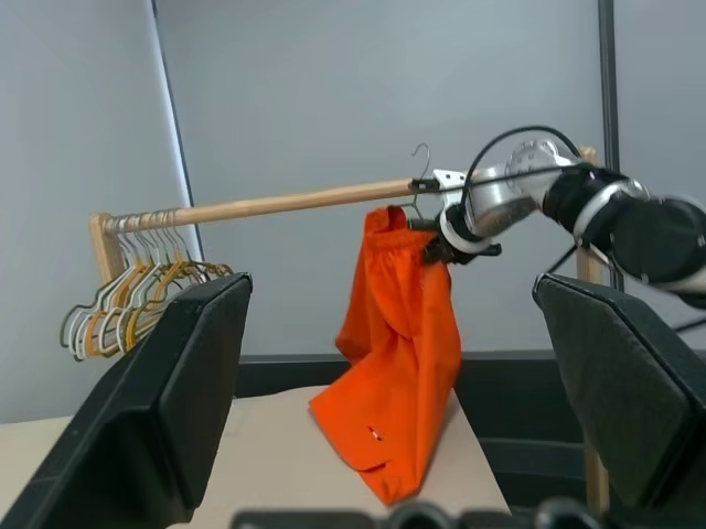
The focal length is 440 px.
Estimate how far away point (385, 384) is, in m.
0.58
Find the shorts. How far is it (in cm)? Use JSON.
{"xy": [403, 353], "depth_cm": 58.3}
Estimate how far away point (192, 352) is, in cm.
6.8
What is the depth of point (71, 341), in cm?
58.5
